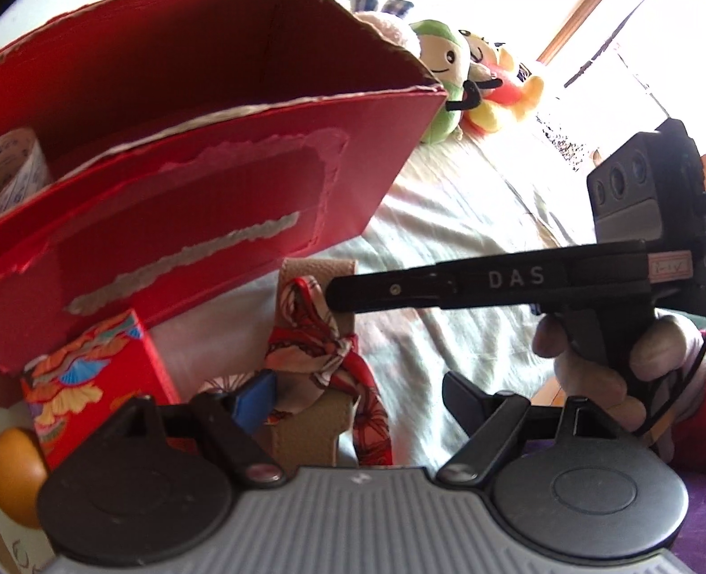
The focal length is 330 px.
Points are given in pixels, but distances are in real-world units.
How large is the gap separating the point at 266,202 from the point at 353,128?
47 mm

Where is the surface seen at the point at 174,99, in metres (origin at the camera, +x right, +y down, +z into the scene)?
(-0.151, -0.159, 0.219)

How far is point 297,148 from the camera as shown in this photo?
0.369 ft

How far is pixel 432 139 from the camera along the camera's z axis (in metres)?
0.292

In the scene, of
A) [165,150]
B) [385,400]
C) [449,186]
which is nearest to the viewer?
[165,150]

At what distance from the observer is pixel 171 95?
0.214 metres

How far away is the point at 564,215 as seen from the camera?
34.4 centimetres

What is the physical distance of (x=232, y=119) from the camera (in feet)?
0.272

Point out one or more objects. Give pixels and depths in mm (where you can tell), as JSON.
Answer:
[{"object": "tape roll", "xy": [18, 167]}, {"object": "orange", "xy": [13, 476]}, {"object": "beige leather strap", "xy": [308, 268]}, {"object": "big red cardboard box", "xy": [196, 198], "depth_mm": 103}, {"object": "small patterned red box", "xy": [98, 391], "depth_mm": 109}, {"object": "red patterned scarf", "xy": [308, 346]}]

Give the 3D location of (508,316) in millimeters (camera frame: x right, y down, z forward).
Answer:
(127, 23, 250)

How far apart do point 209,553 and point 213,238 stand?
11.9 centimetres

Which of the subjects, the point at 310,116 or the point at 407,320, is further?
the point at 407,320

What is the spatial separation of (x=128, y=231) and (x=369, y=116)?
99mm

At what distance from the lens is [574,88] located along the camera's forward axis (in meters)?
1.230

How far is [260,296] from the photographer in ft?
0.640

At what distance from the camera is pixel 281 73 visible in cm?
22.4

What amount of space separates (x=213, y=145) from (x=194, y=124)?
0.034ft

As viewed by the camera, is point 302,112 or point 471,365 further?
point 471,365
